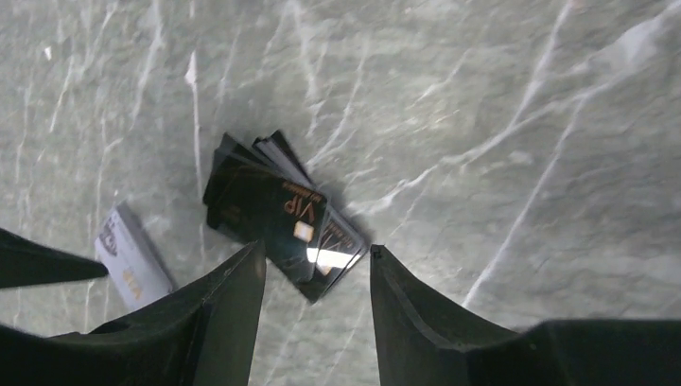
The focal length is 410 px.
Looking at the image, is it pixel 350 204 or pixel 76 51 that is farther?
pixel 76 51

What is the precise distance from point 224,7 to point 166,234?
170 mm

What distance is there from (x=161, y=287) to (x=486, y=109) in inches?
10.41

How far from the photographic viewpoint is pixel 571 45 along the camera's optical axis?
0.161m

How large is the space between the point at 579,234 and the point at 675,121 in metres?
0.053

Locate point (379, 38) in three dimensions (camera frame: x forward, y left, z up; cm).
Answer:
(19.8, -1.9, 7.4)

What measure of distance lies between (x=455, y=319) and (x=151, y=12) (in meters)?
0.283

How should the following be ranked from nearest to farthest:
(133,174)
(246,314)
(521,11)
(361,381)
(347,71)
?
(246,314)
(521,11)
(347,71)
(361,381)
(133,174)

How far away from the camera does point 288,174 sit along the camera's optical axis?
0.761 feet

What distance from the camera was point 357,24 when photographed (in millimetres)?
202

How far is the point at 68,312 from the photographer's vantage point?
421mm

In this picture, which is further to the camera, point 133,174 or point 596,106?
point 133,174

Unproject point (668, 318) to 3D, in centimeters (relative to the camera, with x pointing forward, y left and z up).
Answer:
(16.2, -12.9, -4.9)

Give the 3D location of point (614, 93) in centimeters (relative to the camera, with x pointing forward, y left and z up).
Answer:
(15.7, -10.3, 3.8)

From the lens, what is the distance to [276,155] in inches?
9.23

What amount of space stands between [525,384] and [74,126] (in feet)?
1.316

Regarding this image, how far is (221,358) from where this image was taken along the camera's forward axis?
0.092 meters

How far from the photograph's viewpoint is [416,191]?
0.204 metres

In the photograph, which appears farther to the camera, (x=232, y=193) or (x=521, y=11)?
(x=232, y=193)

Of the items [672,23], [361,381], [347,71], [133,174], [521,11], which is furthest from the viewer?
[133,174]

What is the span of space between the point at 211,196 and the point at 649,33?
231 millimetres

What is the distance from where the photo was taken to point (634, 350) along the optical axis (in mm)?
32

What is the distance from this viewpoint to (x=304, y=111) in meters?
0.227
